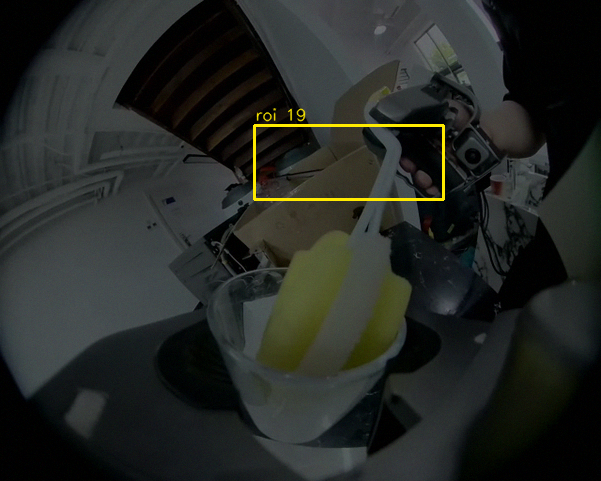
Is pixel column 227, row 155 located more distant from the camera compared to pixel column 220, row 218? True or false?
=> False
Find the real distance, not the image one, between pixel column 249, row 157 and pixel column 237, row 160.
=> 0.21 m
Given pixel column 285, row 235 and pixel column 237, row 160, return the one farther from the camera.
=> Pixel column 237, row 160
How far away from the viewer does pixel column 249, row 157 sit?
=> 1.93 m
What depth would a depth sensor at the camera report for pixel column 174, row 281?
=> 1.60 m
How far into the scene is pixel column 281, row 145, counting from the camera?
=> 2.05 m
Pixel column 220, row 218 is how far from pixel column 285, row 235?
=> 3.12 m
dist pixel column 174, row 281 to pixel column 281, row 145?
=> 2.66 m
